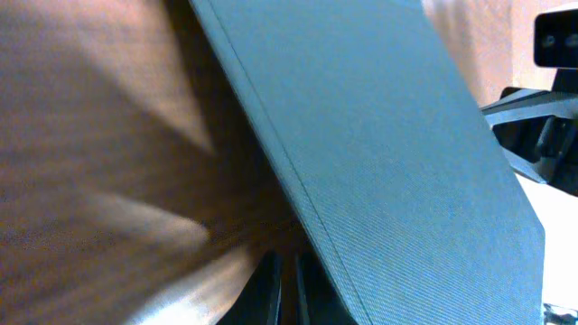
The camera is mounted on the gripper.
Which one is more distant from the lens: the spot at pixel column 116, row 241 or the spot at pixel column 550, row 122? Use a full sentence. Comparing the spot at pixel column 116, row 241 with the spot at pixel column 550, row 122, the object at greater depth is the spot at pixel column 550, row 122.
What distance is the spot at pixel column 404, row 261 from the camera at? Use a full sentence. The spot at pixel column 404, row 261 sits 97 mm from the camera.
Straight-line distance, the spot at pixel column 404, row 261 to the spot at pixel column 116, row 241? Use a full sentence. In the real scene, the spot at pixel column 404, row 261 and the spot at pixel column 116, row 241 are separated by 88 mm, point to point.
